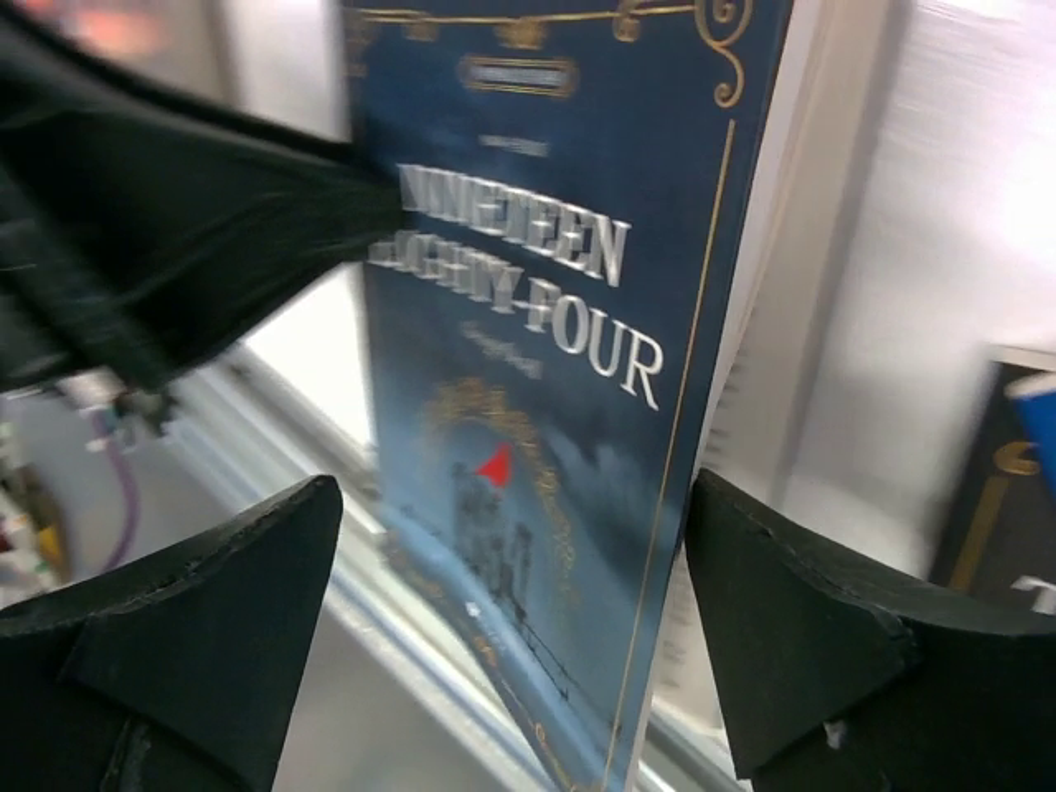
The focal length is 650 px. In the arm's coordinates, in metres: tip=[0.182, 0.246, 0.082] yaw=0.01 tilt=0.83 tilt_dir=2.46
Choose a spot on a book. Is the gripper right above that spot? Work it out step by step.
Book: at (570, 149)
Spot straight below the gripper: (562, 453)
Gap right in the image ≈ 0.002 m
Gap up in the image ≈ 0.072 m
Image right, in the arm's axes = (cos(yaw), sin(yaw)) = (cos(0.01), sin(0.01)) = (1.000, 0.010)
Image up, in the arm's axes = (-sin(yaw), cos(yaw)) = (-0.010, 1.000)
Move = gap right × image right + gap up × image up = 0.002 × (1.000, 0.010) + 0.072 × (-0.010, 1.000) = (0.001, 0.072) m
Target = tip + move = (0.182, 0.246) + (0.001, 0.072) = (0.183, 0.318) m
Length of the move = √(0.001² + 0.072²) = 0.072 m
Lined up (within 0.02 m)? 0.072 ≥ 0.02, so no
